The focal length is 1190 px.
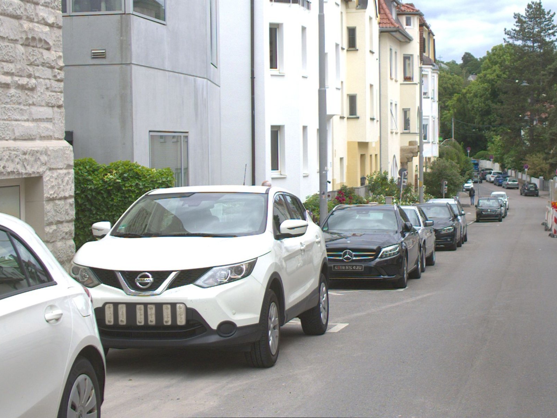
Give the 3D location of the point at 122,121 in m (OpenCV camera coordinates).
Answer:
(-2.94, -1.64, 22.45)

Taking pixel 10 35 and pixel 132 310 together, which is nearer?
pixel 132 310

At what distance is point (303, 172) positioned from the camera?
3747cm

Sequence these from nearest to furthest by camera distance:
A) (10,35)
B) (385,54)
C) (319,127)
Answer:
(10,35) < (319,127) < (385,54)

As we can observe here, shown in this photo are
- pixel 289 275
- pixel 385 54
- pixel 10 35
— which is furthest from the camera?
pixel 385 54

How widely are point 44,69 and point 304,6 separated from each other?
76.0 feet

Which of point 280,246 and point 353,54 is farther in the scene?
point 353,54

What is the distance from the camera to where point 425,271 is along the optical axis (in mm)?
22772

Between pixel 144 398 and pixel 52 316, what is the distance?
326cm

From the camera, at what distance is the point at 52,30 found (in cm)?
1508

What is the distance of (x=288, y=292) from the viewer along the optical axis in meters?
10.5

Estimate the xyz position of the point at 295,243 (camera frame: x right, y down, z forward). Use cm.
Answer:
(15, 32, 1102)

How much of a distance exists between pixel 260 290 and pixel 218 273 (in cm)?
38

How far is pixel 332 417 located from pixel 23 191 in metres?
7.78

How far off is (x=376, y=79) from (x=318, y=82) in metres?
18.0

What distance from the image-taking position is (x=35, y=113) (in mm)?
14657

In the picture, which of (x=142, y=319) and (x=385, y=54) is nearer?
(x=142, y=319)

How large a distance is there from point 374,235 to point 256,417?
13.0 metres

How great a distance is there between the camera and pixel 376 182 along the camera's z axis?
5833cm

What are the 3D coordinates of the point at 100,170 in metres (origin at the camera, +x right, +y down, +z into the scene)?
(-2.94, -0.63, 19.68)

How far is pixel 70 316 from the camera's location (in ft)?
19.4

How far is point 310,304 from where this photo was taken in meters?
11.3

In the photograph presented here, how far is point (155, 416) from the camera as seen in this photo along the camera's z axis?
8.22 metres
